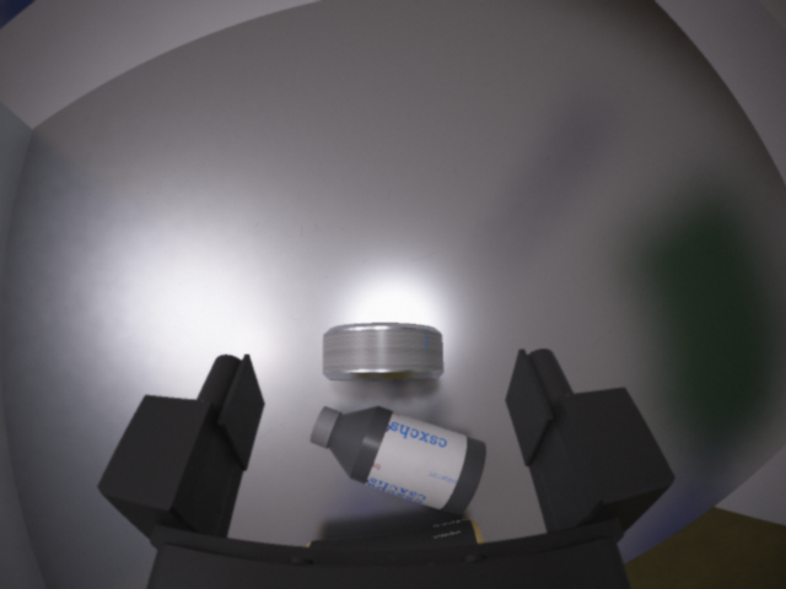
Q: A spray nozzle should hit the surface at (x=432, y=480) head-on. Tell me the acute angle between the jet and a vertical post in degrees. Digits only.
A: 9
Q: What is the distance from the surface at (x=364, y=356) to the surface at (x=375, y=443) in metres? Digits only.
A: 0.06
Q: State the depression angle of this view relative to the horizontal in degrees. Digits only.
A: 76
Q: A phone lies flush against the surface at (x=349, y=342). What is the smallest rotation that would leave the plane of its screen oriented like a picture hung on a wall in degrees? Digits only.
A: 63
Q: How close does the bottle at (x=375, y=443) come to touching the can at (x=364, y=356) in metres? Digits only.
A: 0.02
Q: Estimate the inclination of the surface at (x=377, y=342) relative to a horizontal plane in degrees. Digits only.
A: 2
